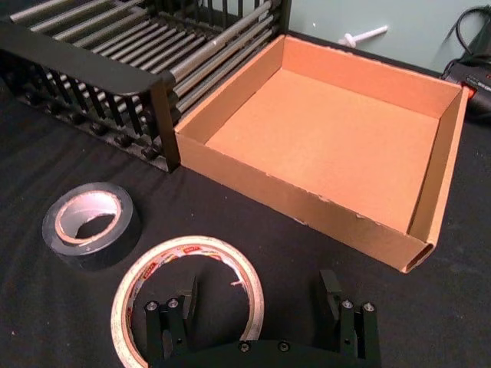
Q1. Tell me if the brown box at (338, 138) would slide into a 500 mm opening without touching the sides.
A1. Yes

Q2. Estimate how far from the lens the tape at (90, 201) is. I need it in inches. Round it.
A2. 9

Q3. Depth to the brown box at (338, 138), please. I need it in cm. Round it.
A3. 29

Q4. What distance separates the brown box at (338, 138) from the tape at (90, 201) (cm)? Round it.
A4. 23

